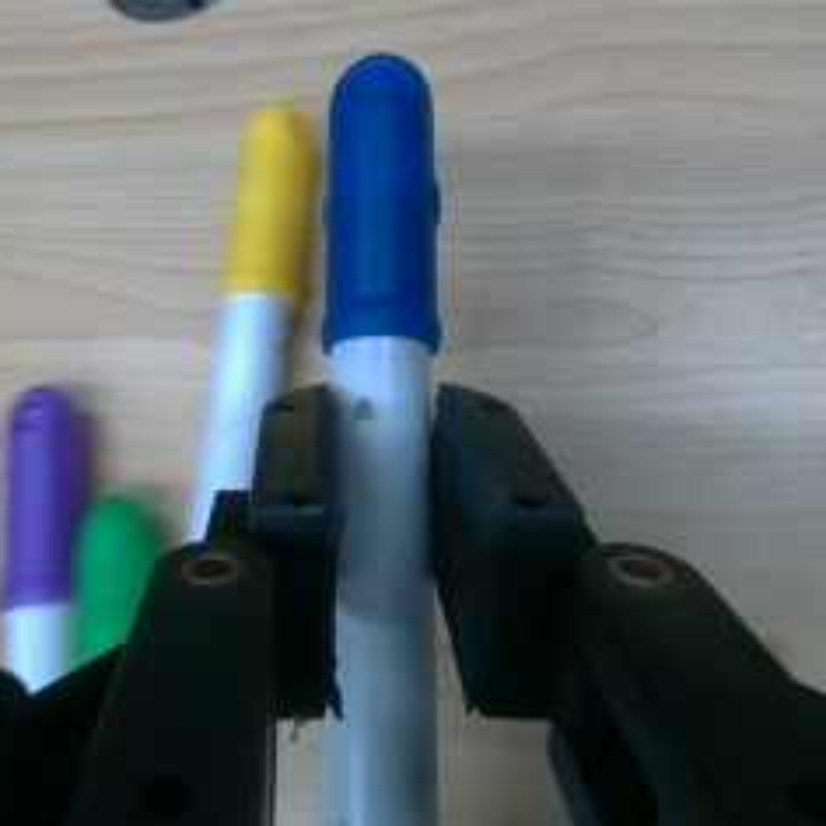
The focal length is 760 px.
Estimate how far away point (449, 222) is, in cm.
16.3
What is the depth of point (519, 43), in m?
0.170
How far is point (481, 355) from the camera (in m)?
0.153
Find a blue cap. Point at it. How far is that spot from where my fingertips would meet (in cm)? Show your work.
Where the fingertips would meet: at (367, 463), depth ~ 11.2 cm
Blue cap: at (379, 194), depth ~ 10.8 cm
Ahead = object depth - fingertip depth = 10.8 - 11.2 = -0.4 cm
Right of the fingertips ~ 0.2 cm
Down from the fingertips ~ -3.9 cm
Distance = sqrt(ahead**2 + right**2 + down**2) = sqrt((-0.4)**2 + 0.2**2 + (-3.9)**2) = 3.9 cm
